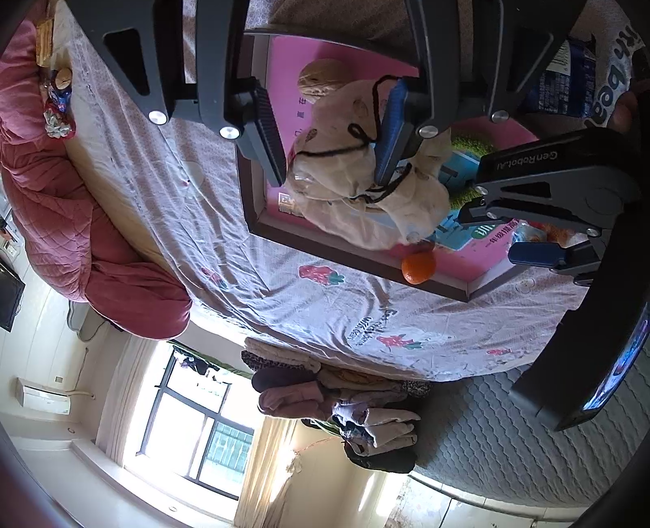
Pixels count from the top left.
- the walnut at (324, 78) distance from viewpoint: 12.3 cm
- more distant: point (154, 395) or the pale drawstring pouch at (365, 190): point (154, 395)
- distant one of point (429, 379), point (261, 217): point (429, 379)
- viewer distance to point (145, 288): 59.7 cm
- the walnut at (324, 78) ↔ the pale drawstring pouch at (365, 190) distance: 7.4 cm
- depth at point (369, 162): 10.7 cm
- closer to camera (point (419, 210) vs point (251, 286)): point (419, 210)
